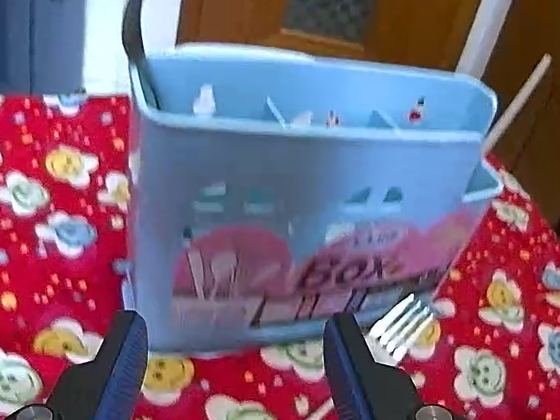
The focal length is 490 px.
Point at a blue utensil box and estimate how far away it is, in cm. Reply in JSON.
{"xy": [318, 188], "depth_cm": 18.6}
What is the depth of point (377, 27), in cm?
134.9
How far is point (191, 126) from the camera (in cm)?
16.0
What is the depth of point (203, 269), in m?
0.202
